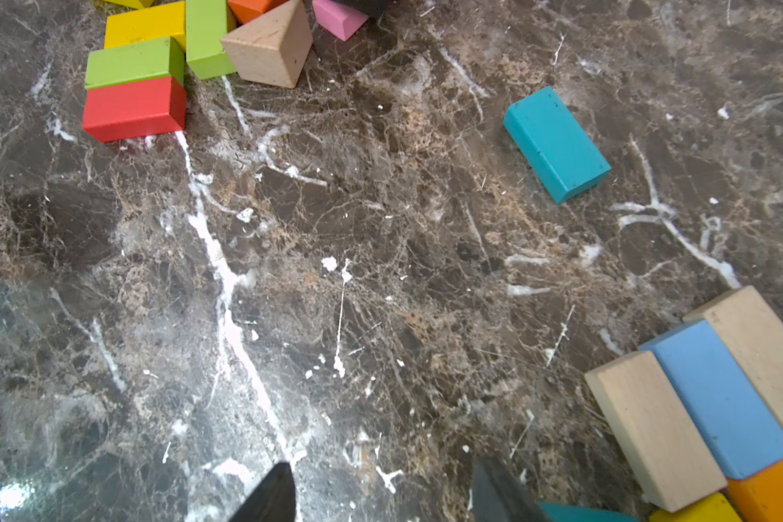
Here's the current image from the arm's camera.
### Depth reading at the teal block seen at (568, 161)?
Approximately 183 millimetres

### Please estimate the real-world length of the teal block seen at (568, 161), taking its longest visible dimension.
Approximately 62 millimetres

